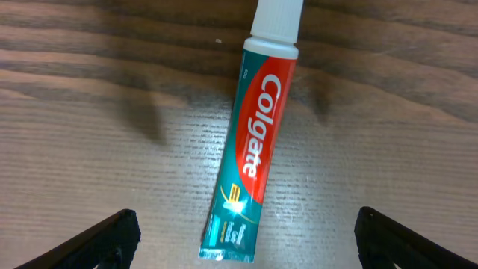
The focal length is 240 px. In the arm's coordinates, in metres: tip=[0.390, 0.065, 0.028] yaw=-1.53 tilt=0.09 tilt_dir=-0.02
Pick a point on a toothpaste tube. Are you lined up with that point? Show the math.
Toothpaste tube: at (271, 52)
Going straight down, the gripper lands at: (238, 191)
Offset right in the image ≈ 0.012 m
Offset up in the image ≈ 0.063 m
Image right, in the arm's axes = (cos(yaw), sin(yaw)) = (cos(-1.53), sin(-1.53)) = (0.041, -0.999)
Image up, in the arm's axes = (-sin(yaw), cos(yaw)) = (0.999, 0.041)
Move = offset right · image right + offset up · image up = 0.012 · (0.041, -0.999) + 0.063 · (0.999, 0.041) = (0.063, -0.009) m
New position = tip + move = (0.390, 0.065) + (0.063, -0.009) = (0.453, 0.056) m
Distance to move = √(0.063² + (-0.009)²) = 0.064 m
Lined up (within 0.02 m)? 0.064 ≥ 0.02, so no
